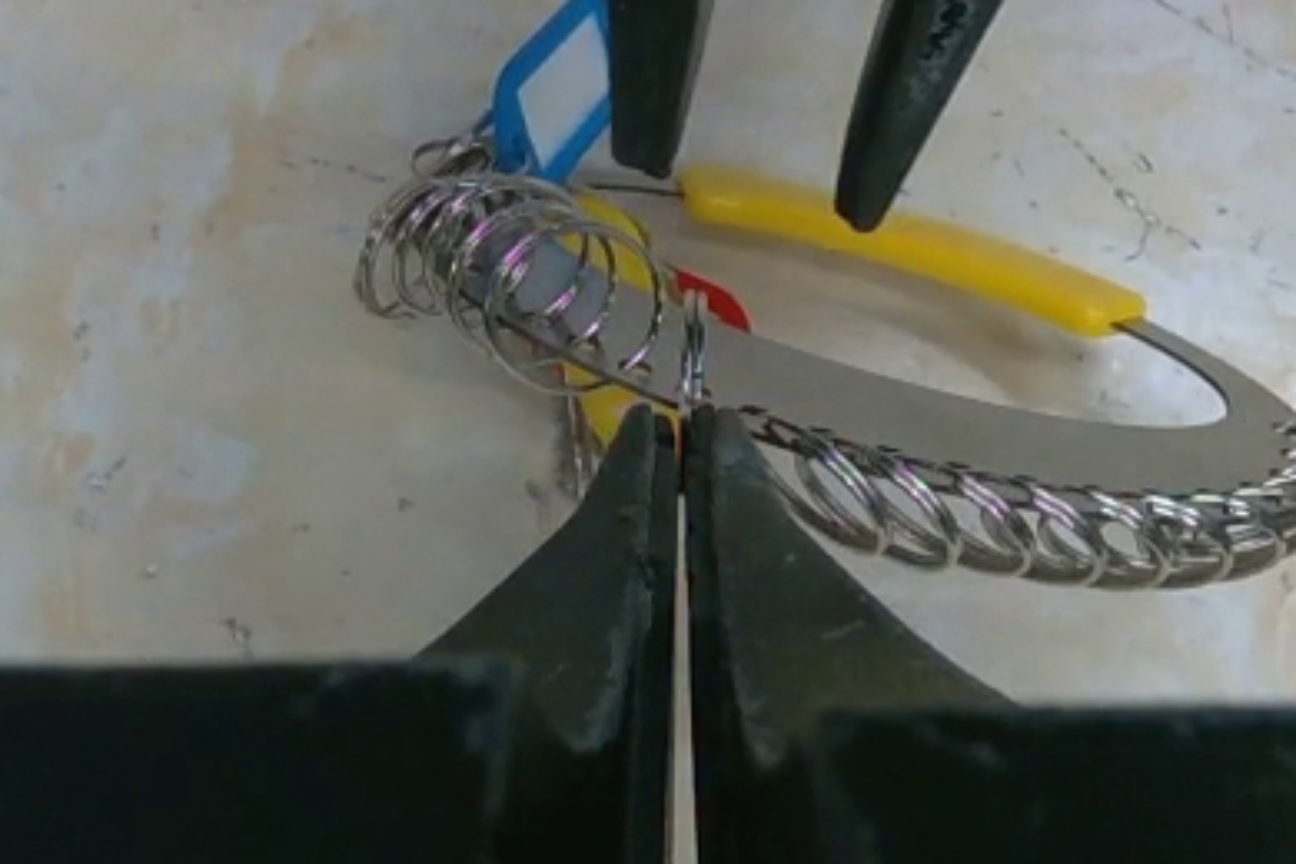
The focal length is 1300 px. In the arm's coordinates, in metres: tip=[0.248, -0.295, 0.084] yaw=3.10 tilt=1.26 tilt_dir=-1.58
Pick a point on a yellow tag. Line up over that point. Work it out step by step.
Yellow tag: at (932, 250)
Going straight down, the gripper lands at: (741, 555)
Offset right in the picture ≈ 0.034 m
Offset up in the picture ≈ 0.049 m
Picture right, in the arm's axes = (cos(yaw), sin(yaw)) = (cos(3.10), sin(3.10)) = (-0.999, 0.042)
Picture up, in the arm's axes = (-sin(yaw), cos(yaw)) = (-0.042, -0.999)
Move = offset right · picture right + offset up · picture up = 0.034 · (-0.999, 0.042) + 0.049 · (-0.042, -0.999) = (-0.036, -0.048) m
Goal = tip + move = (0.248, -0.295) + (-0.036, -0.048) = (0.212, -0.343) m
Length of the move = √((-0.036)² + (-0.048)²) = 0.060 m
Already lined up (within 0.02 m)? 0.060 ≥ 0.02, so no
